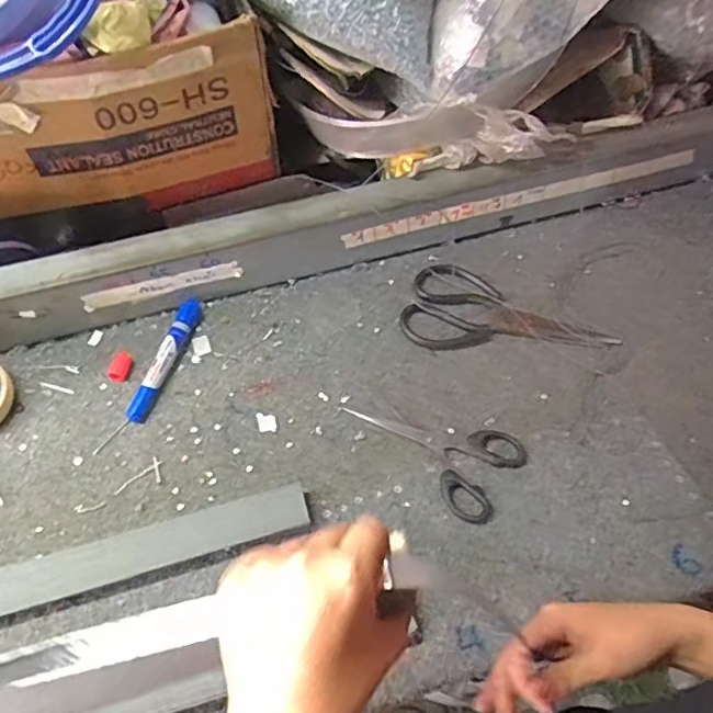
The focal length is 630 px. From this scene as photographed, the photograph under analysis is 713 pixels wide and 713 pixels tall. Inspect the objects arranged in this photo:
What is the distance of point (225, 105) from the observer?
587 mm

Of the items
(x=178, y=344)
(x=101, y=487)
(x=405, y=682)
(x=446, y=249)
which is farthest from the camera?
(x=446, y=249)

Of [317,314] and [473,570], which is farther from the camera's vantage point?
[317,314]

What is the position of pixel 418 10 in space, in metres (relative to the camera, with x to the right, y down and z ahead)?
(0.055, -0.307, 0.557)

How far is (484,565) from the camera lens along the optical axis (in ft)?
1.768

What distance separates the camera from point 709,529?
0.552 m

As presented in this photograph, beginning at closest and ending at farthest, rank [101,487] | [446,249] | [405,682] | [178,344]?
1. [405,682]
2. [101,487]
3. [178,344]
4. [446,249]

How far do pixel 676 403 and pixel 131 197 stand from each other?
581 millimetres

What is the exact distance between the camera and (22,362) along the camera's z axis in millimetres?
634

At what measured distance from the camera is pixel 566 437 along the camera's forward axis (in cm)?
60.2

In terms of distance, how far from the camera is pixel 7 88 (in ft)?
1.644

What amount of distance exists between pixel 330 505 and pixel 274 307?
221mm

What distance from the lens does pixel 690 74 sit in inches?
27.91

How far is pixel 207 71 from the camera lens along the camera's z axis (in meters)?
0.547

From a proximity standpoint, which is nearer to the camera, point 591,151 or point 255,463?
point 255,463

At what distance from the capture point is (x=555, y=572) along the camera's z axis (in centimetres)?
53.4

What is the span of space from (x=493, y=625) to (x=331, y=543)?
0.896 feet

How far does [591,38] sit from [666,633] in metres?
0.592

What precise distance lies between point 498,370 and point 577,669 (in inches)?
11.43

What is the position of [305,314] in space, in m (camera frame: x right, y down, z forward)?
(-0.054, -0.045, 0.666)

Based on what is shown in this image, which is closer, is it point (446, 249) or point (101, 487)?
point (101, 487)

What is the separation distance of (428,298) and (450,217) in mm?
93

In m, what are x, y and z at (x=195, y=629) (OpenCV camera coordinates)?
(-0.079, 0.135, 0.310)
